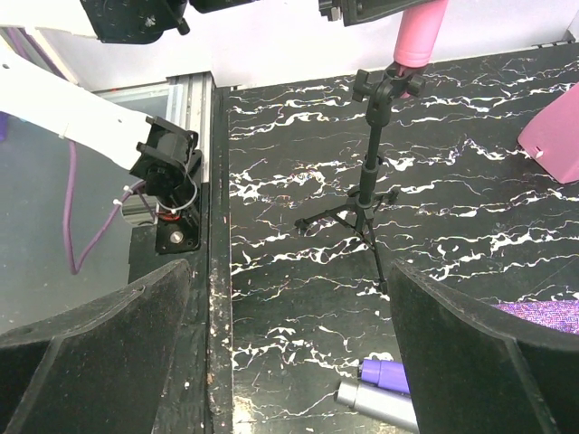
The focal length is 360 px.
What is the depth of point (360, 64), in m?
0.754
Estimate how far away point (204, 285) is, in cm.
51.8
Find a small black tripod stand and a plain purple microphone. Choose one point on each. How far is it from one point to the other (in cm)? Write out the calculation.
Small black tripod stand: at (363, 202), depth: about 44.5 cm
Plain purple microphone: at (386, 374), depth: about 40.7 cm
Difference in the image plane: about 20.1 cm
Depth difference = 44.5 - 40.7 = 3.8 cm
Distance = sqrt(difference in the image plane^2 + depth difference^2) = sqrt(20.1^2 + 3.8^2) = 20.5 cm
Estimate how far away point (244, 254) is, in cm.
53.2
